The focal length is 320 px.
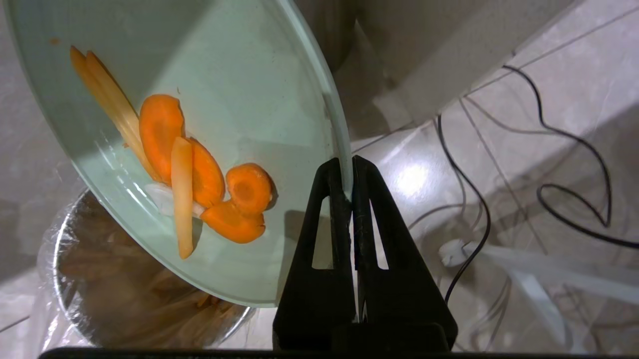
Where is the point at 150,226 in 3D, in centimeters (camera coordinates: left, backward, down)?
(10.6, -19.8, 2.8)

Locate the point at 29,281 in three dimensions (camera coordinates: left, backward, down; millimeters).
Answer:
(539, -588, 186)

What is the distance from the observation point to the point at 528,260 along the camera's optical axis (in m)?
0.401

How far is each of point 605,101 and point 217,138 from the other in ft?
2.795

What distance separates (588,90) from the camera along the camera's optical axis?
2.233 feet

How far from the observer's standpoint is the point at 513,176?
0.649 meters

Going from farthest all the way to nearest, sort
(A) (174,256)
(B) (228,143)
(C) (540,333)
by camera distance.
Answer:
1. (C) (540,333)
2. (A) (174,256)
3. (B) (228,143)

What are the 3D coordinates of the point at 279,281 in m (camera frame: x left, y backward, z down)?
(0.022, -0.166, 0.052)

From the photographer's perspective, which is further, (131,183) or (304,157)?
(131,183)

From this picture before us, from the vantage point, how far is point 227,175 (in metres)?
0.157

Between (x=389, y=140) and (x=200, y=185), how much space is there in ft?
1.744

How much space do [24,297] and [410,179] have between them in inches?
29.71

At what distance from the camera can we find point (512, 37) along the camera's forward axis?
337 mm

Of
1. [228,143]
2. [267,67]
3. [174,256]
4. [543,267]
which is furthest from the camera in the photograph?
[543,267]

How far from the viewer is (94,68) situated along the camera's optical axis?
15.8cm

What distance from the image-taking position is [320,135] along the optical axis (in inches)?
5.02

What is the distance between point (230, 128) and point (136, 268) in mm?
294

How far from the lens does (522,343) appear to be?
605 millimetres

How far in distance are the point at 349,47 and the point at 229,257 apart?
0.510m

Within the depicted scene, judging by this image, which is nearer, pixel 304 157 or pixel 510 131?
pixel 304 157

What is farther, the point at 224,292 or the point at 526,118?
the point at 526,118

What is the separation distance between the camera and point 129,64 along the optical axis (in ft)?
0.514

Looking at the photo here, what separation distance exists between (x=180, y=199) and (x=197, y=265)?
4.4 centimetres
